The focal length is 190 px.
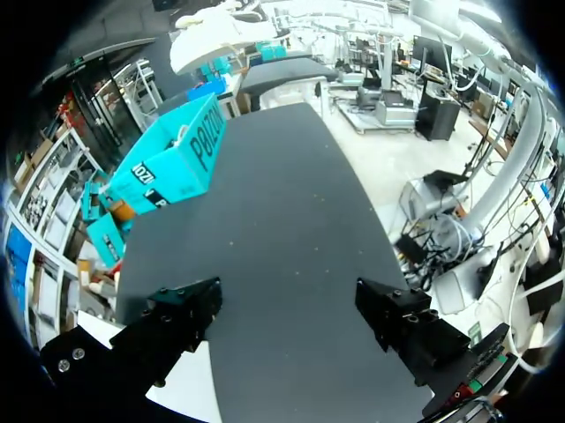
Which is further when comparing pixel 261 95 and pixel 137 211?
pixel 261 95

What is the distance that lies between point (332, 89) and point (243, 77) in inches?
63.92

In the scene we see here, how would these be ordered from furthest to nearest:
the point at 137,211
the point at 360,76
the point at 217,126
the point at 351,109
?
the point at 360,76
the point at 351,109
the point at 217,126
the point at 137,211

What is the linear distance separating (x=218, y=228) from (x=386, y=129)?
1.97 m

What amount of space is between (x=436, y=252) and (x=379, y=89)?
1.97 m

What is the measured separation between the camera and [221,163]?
0.52 metres

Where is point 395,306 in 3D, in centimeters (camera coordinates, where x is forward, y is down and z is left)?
(6.4, 3.9, -4.6)

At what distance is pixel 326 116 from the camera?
1.37m

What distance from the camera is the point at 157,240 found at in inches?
15.72

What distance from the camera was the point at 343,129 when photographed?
1.76 m

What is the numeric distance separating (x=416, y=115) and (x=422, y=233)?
58.61 inches

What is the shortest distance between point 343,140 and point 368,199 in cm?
151.1

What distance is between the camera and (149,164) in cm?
33.7

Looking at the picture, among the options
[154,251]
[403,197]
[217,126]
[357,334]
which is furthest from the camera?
[403,197]

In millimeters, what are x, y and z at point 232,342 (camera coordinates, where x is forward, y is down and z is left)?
(251, 210, 92)

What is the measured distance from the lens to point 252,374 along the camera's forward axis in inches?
8.47

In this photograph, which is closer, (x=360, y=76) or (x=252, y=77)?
(x=252, y=77)

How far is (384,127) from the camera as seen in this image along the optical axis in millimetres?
1588

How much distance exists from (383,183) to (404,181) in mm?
202

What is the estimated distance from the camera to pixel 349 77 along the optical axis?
226.0 centimetres

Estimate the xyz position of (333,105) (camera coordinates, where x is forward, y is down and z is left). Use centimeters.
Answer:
(213.3, -149.8, -60.8)

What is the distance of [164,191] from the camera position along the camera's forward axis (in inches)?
16.48

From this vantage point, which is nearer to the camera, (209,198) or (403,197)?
(209,198)
